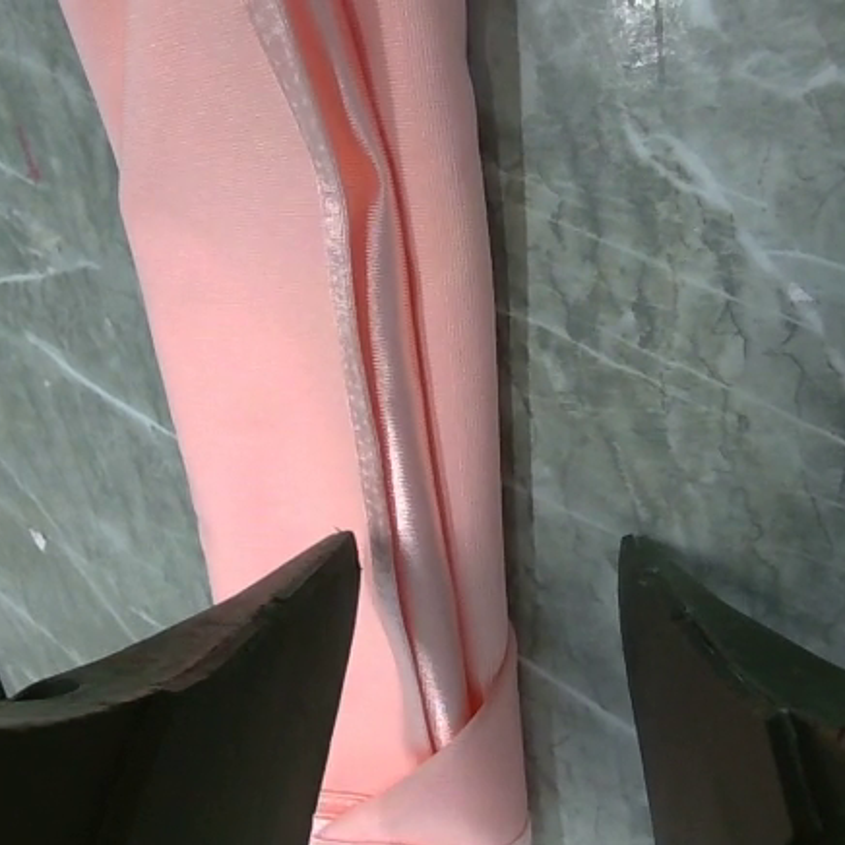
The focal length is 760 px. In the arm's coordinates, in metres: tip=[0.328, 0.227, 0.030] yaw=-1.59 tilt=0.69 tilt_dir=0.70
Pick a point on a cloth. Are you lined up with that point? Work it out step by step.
Cloth: at (295, 146)
Going straight down, the gripper lands at: (496, 544)
Offset right in the image ~ -0.033 m
Offset up in the image ~ 0.074 m
Image right, in the arm's axes = (cos(yaw), sin(yaw)) = (cos(-1.59), sin(-1.59)) = (-0.019, -1.000)
Image up, in the arm's axes = (-sin(yaw), cos(yaw)) = (1.000, -0.019)
Move = offset right * image right + offset up * image up = -0.033 * (-0.019, -1.000) + 0.074 * (1.000, -0.019) = (0.075, 0.032) m
Goal = tip + move = (0.328, 0.227) + (0.075, 0.032) = (0.403, 0.259) m
Distance to move = sqrt(0.075**2 + 0.032**2) = 0.082 m
Lined up (within 0.02 m)? 0.082 >= 0.02, so no
